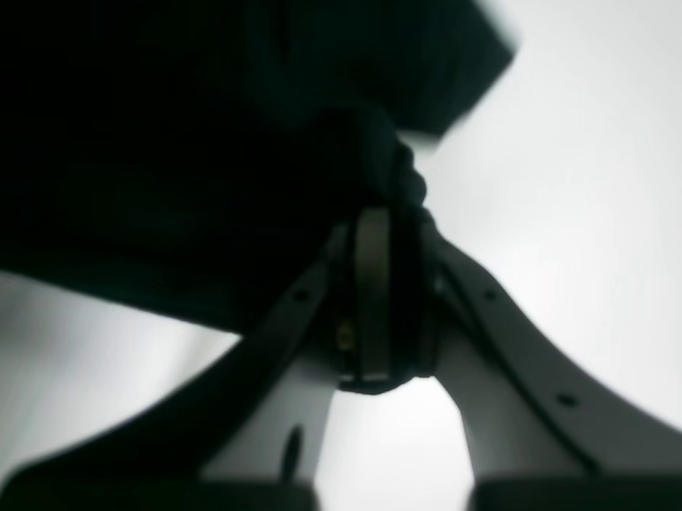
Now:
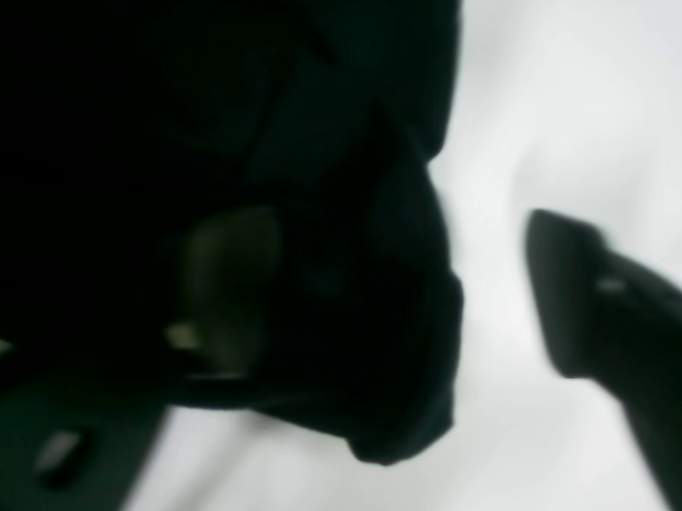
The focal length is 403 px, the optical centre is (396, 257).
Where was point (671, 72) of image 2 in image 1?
[473, 189]
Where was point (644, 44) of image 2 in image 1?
[457, 170]
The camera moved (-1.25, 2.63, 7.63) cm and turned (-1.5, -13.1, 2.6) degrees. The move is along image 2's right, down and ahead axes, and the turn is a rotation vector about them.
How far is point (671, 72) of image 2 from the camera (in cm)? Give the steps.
In image 1: (473, 189)
Lens distortion: small
Corrected for the turn = (473, 189) rotated by (1.5, 13.1, -2.6) degrees = (572, 167)
Shift in x = 572 - 671 = -99 px
Pixels from centre = 572 - 396 = 176 px
Depth = (focal length · move right - pixels from centre · move ahead) / shift = (403 · (-1.25) - 176 · 7.63) / (-99) = (-503.75 - 1342.88) / (-99) = -1846.63 / (-99) = 18.7 cm
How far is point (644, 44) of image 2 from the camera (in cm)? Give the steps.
In image 1: (457, 170)
Lens distortion: small
Corrected for the turn = (457, 170) rotated by (1.5, 13.1, -2.6) degrees = (552, 148)
Shift in y = 148 - 44 = 104 px
Pixels from centre = 148 - 257 = -109 px
Depth = (focal length · move down - pixels from centre · move ahead) / shift = (403 · 2.63 - (-109) · 7.63) / 104 = (1059.89 - (-831.67)) / 104 = 1891.56 / 104 = 18.2 cm
